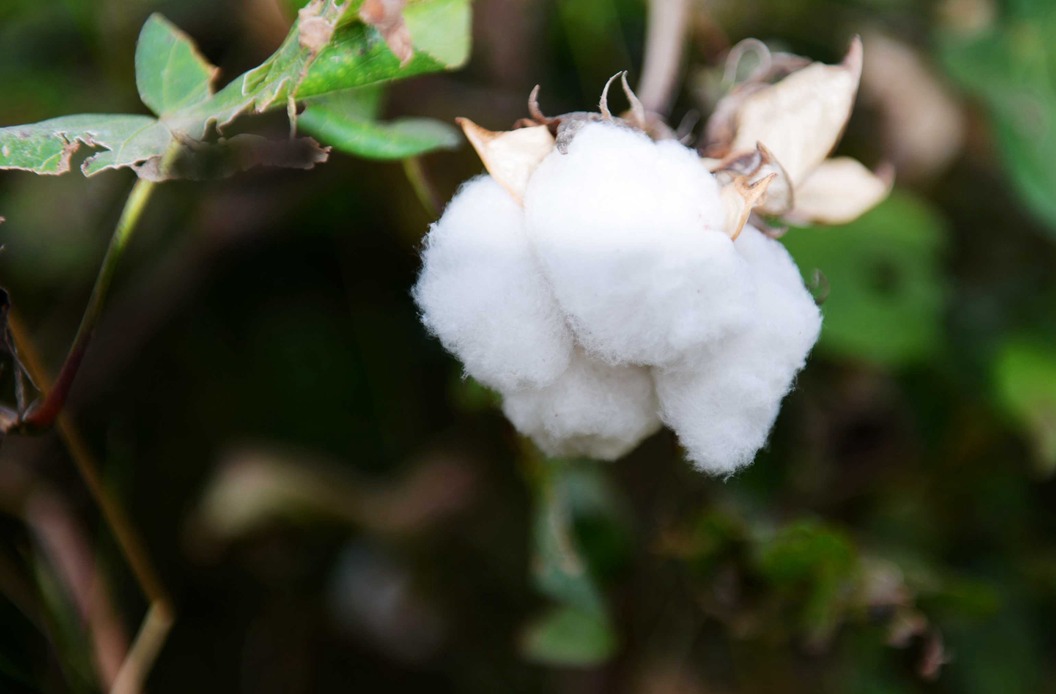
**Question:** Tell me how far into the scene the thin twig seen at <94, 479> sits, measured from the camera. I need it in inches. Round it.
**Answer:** The depth is 9 inches.

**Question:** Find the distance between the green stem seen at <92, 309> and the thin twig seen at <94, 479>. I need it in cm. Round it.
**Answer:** approx 5 centimetres

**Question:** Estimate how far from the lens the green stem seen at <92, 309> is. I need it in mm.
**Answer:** It's roughly 192 millimetres from the lens.

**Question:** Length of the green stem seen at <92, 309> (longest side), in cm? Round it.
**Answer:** I make the green stem seen at <92, 309> about 5 centimetres.

